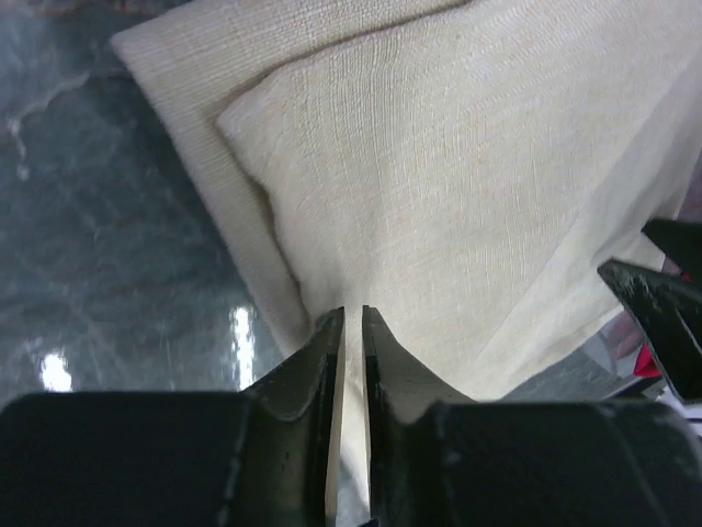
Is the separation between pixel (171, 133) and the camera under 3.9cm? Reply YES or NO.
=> NO.
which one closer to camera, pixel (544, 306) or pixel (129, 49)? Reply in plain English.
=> Of pixel (129, 49) and pixel (544, 306), the one nearer the lens is pixel (129, 49).
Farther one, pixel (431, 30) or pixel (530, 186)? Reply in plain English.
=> As for pixel (431, 30) and pixel (530, 186), the farther away is pixel (530, 186).
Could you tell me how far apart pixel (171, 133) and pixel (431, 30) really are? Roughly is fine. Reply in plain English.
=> Going straight from pixel (171, 133) to pixel (431, 30) covers 7cm.
